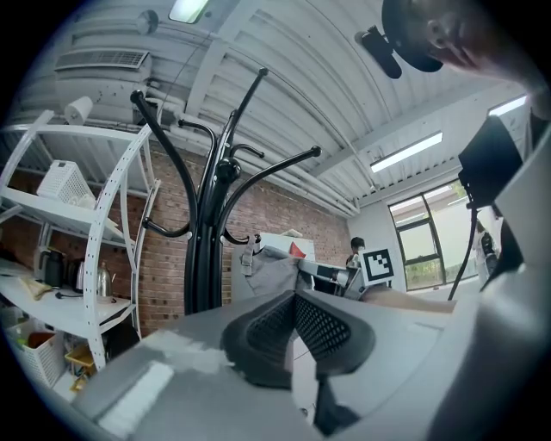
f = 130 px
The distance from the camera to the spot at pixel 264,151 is 1.3 m.
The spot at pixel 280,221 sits 1.7 m from the camera.
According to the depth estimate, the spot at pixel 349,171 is 2.1 m from the camera.
